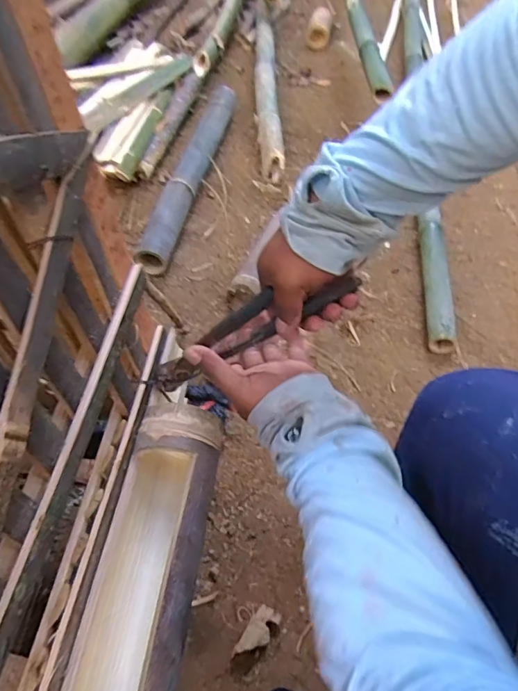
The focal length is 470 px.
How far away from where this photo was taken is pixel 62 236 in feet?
1.001

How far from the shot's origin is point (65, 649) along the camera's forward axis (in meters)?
0.344

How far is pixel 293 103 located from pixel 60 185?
1.751 m

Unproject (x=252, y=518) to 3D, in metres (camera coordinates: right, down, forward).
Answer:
(-0.011, 0.293, 0.800)

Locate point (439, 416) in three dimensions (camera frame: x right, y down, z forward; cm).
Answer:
(20.8, 8.2, 54.6)

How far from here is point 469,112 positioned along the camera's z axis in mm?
289

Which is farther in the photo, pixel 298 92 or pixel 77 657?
pixel 298 92

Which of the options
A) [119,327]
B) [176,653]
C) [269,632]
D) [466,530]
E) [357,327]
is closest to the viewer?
[176,653]

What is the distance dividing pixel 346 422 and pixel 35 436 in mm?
234

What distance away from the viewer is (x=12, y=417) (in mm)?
269

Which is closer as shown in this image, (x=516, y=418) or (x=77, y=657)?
(x=77, y=657)

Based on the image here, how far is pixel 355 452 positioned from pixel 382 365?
25.70 inches

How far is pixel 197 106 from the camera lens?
1.816 meters

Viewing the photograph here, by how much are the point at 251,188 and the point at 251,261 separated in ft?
1.331

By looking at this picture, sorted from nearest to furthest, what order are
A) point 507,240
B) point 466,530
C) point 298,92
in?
point 466,530 < point 507,240 < point 298,92

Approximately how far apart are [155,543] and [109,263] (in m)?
0.259

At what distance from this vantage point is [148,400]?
1.555 feet

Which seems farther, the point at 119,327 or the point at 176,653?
the point at 119,327

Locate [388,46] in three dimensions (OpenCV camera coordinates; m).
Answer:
(0.645, -1.488, 2.352)

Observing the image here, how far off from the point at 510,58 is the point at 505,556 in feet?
1.313

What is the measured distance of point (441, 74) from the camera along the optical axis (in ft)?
0.964

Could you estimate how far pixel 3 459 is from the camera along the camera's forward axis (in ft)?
0.856

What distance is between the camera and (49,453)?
1.079ft
